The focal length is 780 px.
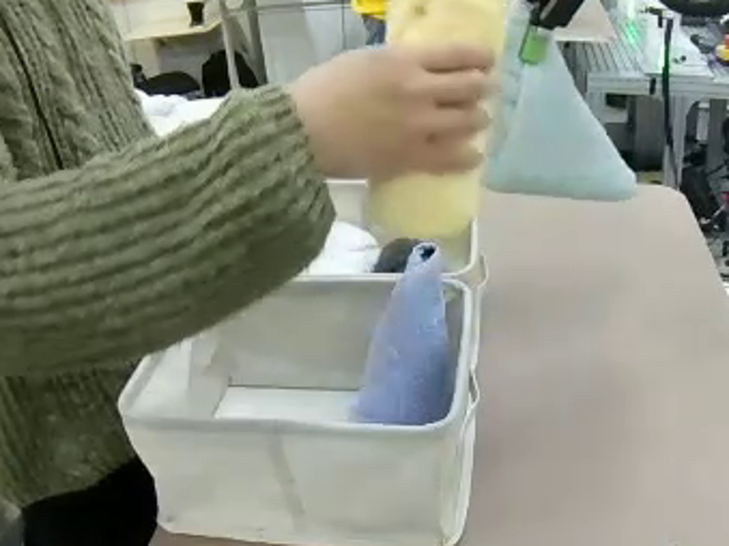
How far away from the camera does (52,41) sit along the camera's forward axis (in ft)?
1.996

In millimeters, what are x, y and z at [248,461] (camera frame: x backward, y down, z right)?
(-598, 147, -92)

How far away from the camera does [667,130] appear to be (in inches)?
97.21

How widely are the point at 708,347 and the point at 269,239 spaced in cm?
62.7

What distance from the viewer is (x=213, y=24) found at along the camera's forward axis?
417.6 cm

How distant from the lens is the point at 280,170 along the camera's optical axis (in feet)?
1.301

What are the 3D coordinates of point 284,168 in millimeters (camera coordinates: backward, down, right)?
(-398, -54, -41)

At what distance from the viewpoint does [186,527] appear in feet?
2.168

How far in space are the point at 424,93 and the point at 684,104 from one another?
268.7 cm

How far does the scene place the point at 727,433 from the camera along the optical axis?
0.713m

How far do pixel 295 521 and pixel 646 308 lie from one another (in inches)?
20.42

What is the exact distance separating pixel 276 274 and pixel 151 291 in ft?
0.225

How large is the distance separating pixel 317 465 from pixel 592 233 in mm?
642

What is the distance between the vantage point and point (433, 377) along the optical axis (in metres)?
0.660

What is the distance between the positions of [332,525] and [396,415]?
10.7 cm

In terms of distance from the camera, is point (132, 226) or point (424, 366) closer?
point (132, 226)

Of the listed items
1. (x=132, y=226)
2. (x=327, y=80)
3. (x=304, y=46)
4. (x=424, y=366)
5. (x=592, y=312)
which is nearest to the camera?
(x=132, y=226)

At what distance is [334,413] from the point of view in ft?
2.571

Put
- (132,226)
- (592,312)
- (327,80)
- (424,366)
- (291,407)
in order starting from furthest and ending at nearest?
(592,312) → (291,407) → (424,366) → (327,80) → (132,226)

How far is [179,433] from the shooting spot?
23.43 inches

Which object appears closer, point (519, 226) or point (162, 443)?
point (162, 443)

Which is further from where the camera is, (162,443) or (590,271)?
(590,271)

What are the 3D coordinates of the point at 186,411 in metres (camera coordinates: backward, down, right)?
(-0.721, 0.130, -0.170)
